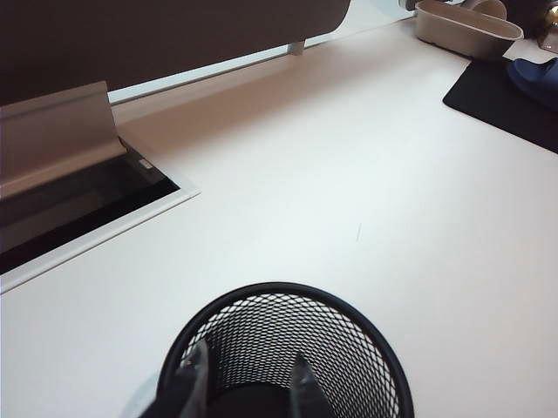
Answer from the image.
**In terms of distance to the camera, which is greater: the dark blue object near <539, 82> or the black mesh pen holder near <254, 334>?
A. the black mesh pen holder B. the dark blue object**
B.

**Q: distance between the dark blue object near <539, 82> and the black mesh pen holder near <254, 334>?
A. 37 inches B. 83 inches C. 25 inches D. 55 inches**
C.

